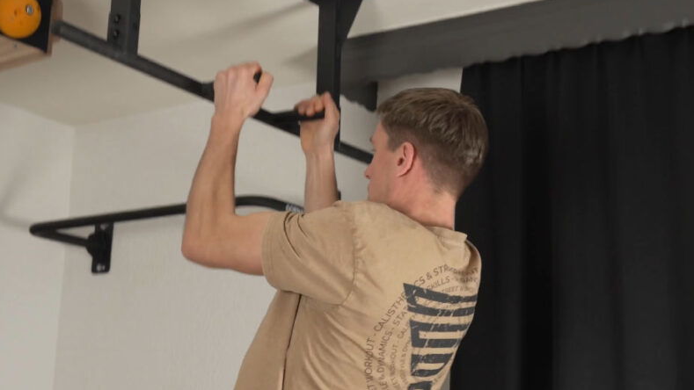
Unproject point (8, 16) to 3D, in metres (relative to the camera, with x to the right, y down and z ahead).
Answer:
(-0.63, -0.33, 1.63)

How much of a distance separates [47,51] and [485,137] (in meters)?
0.87

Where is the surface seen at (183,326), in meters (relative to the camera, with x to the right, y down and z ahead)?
(-0.50, 0.40, 2.66)

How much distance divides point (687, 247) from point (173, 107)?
5.53 feet

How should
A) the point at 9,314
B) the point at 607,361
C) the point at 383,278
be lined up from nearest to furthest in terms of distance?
the point at 383,278 → the point at 607,361 → the point at 9,314

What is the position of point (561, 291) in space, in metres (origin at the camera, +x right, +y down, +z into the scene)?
(0.49, 0.22, 2.00)

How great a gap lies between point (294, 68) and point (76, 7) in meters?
0.63

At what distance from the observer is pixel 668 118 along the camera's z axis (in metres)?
1.97

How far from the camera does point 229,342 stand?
256cm

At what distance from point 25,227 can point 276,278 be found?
168cm

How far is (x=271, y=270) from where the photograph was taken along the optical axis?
147 cm

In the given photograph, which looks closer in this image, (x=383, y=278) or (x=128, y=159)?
(x=383, y=278)

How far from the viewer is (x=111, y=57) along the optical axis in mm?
1582

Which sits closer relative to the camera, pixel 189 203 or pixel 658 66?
pixel 189 203

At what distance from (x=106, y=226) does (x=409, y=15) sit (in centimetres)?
133

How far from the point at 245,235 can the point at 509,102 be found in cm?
94

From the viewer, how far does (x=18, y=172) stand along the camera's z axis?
9.47 ft

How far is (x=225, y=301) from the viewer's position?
102 inches

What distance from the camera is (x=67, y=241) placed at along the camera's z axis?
2.82m

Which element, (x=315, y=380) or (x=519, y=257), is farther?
(x=519, y=257)

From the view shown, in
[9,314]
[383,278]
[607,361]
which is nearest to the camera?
[383,278]

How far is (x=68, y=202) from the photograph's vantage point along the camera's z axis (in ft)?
10.0

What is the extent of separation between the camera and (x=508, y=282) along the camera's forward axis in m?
2.05
